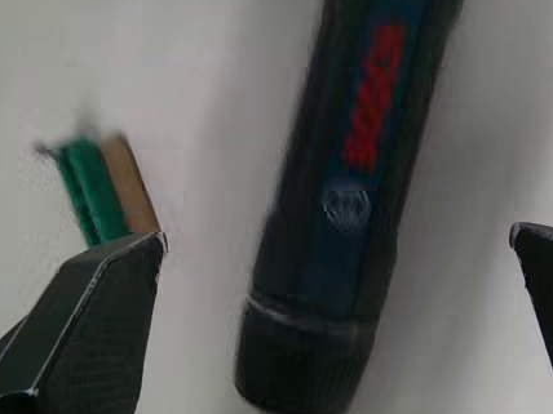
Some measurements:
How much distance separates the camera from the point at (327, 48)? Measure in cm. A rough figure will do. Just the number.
13
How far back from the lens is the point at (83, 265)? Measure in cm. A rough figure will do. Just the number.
8
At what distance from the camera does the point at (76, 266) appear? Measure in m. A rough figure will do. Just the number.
0.08
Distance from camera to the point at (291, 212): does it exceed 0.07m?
yes
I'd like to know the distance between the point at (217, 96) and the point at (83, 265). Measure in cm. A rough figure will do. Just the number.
10
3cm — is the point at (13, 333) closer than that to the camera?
no
